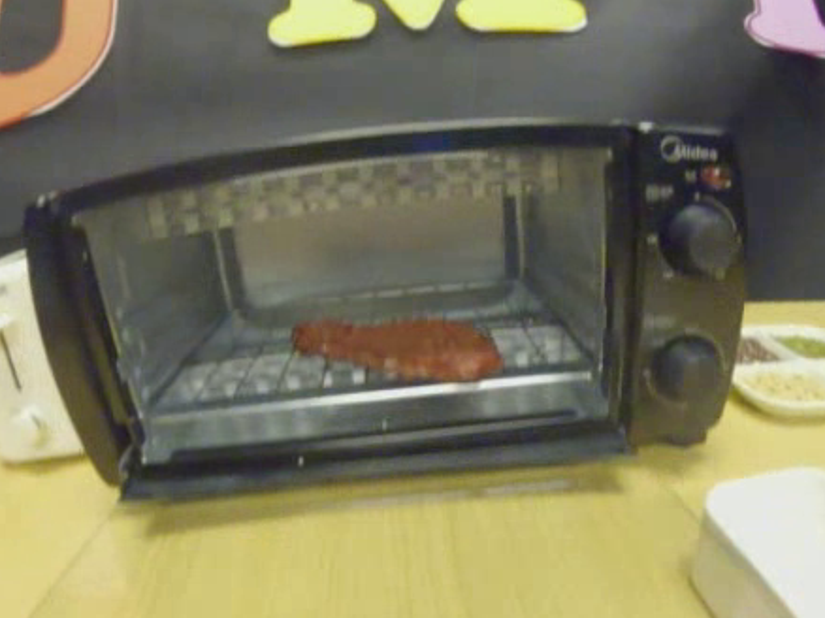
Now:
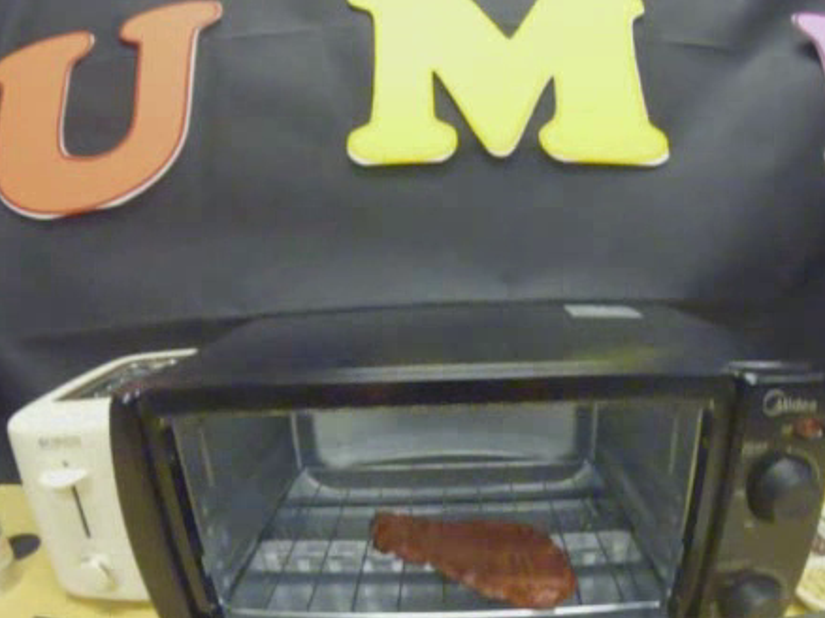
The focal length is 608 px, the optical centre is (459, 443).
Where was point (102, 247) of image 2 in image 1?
[33, 152]
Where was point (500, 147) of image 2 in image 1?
[417, 21]
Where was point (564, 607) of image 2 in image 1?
[490, 380]
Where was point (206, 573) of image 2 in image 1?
[122, 379]
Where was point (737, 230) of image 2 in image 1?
[658, 88]
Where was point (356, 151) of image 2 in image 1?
[277, 34]
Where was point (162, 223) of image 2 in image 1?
[91, 123]
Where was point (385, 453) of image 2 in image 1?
[314, 288]
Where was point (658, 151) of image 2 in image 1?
[575, 18]
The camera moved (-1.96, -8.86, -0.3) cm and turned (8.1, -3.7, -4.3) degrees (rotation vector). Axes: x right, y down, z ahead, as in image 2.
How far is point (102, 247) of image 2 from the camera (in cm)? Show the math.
Same point in image 1: (33, 152)
Lens distortion: too large to triangulate
Estimated depth ~ 54.4 cm
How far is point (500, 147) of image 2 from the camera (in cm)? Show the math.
Same point in image 1: (417, 21)
Lens distortion: too large to triangulate
Estimated depth ~ 56.1 cm
